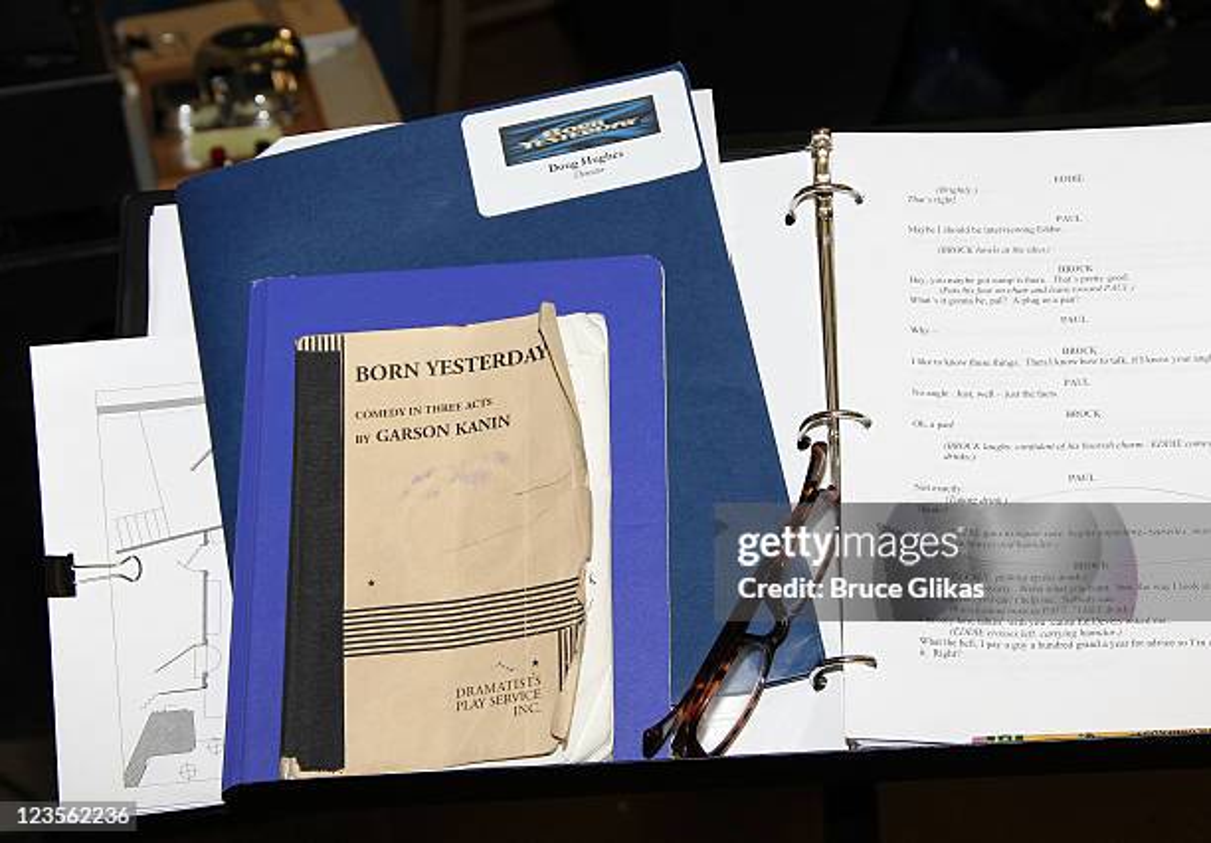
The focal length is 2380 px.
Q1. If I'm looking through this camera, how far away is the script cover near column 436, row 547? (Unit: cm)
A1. Around 102.4 centimetres.

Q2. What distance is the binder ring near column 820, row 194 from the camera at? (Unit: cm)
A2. Around 108.1 centimetres.

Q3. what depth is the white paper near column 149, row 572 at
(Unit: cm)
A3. Around 107.8 centimetres.

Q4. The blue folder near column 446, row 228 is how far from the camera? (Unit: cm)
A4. Around 108.6 centimetres.

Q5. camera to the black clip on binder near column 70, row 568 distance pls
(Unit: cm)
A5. Around 107.5 centimetres.

